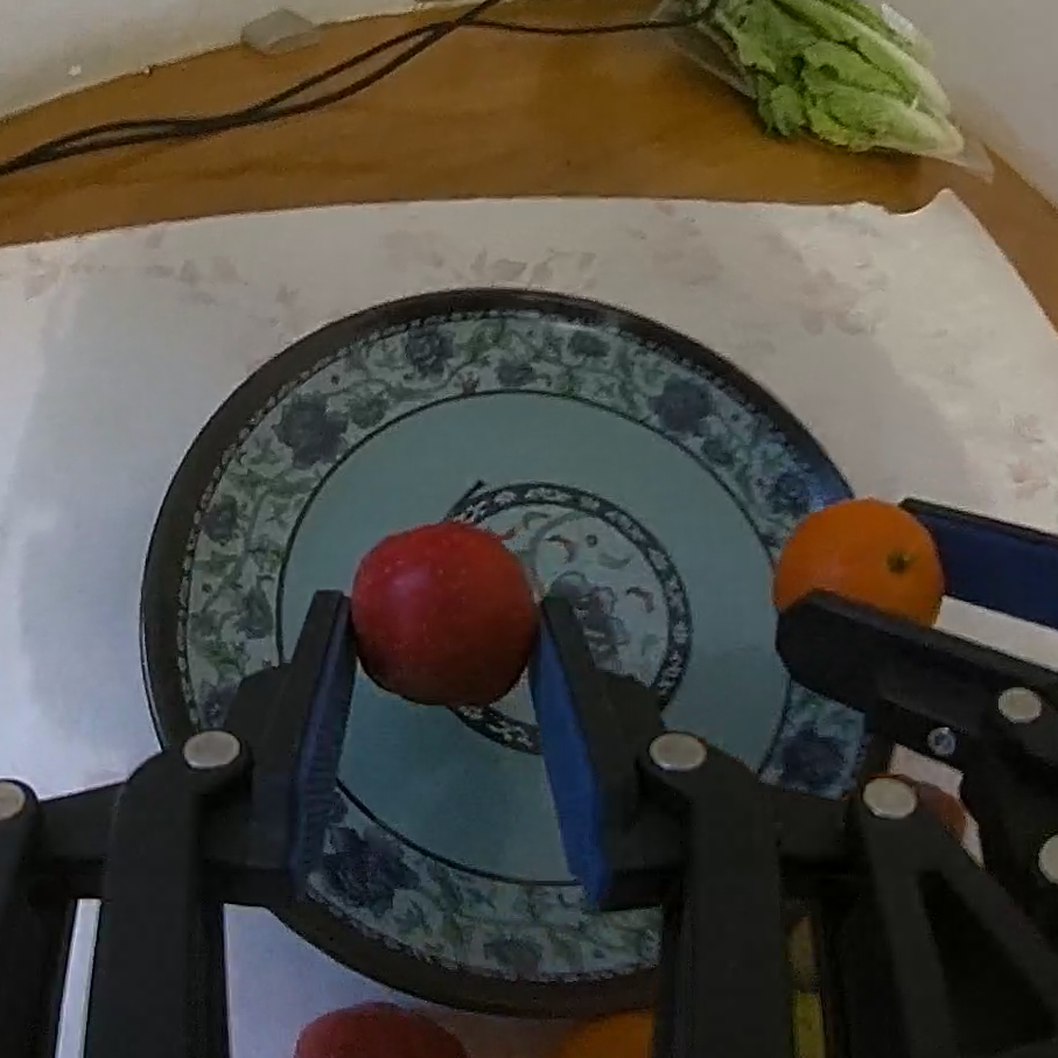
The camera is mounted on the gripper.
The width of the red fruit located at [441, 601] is 3 cm.
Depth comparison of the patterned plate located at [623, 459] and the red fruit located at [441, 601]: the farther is the patterned plate.
